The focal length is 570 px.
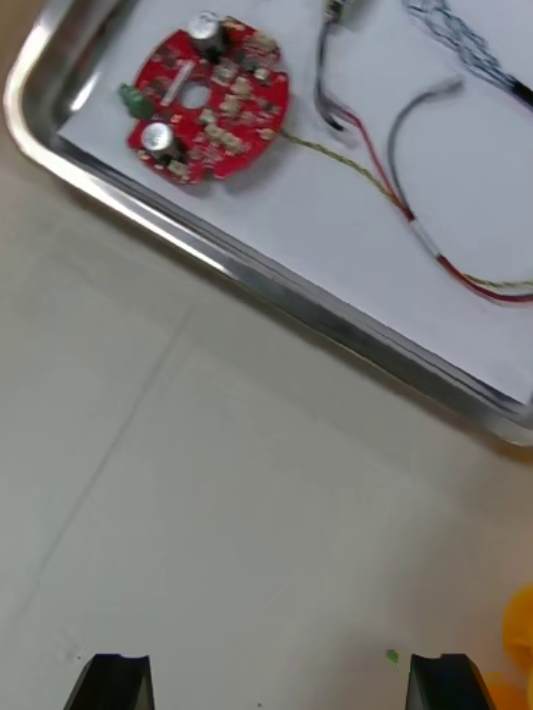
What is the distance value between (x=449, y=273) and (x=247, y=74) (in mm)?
148

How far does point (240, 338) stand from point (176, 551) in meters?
0.123

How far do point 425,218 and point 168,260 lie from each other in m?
0.142

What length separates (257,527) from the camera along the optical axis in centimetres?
30.6

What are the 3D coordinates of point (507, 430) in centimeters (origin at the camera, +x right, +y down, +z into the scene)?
(12.6, 4.0, 29.1)

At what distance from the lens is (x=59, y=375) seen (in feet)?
1.059

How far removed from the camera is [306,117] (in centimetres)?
32.1

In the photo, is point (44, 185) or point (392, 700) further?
point (44, 185)

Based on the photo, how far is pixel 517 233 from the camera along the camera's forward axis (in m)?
0.304

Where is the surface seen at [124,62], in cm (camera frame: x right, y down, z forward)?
(-8.0, -16.4, 33.4)

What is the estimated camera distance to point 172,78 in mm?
313

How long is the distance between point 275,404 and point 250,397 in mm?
14

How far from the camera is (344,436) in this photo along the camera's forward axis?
1.001ft

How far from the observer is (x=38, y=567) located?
31.8 centimetres

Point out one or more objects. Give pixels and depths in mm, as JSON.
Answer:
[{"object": "tray", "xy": [308, 302], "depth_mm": 298}]

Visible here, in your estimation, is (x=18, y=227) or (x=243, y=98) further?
(x=18, y=227)

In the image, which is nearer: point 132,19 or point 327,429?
point 327,429

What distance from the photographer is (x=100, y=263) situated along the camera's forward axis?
32.5 centimetres
